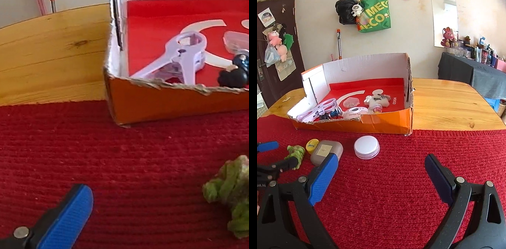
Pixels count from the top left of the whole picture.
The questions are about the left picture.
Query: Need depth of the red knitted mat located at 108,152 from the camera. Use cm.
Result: 15.5
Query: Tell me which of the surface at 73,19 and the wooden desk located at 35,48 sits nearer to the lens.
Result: wooden desk located at 35,48
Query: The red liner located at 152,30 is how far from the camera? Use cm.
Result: 26.4
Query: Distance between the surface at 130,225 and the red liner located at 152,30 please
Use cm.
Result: 22.7
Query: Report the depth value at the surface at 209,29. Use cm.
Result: 25.9
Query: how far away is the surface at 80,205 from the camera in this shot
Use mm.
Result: 102
